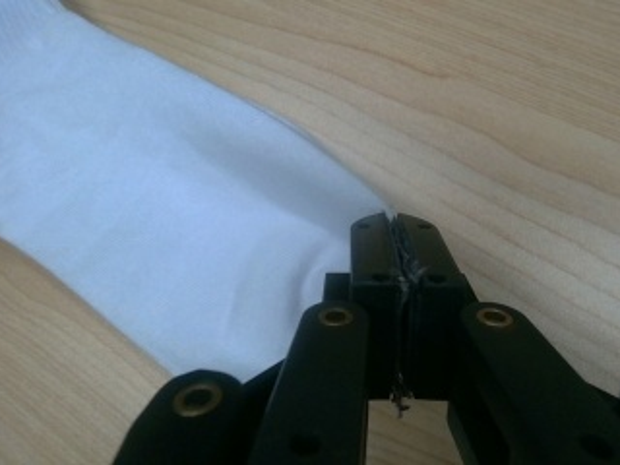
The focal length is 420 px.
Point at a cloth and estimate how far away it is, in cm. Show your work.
Location: (167, 196)
Endpoints: (48, 269), (187, 73)
Size in pixels = sqrt((187 - 48)**2 + (269 - 73)**2) = 240 px
True size ~ 8.7 cm
Depth = focal length * true size / size in pixels = 420 * 8.7 / 240 = 15.2 cm
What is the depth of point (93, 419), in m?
0.13
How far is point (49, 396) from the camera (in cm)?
13.2
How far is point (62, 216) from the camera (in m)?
0.15
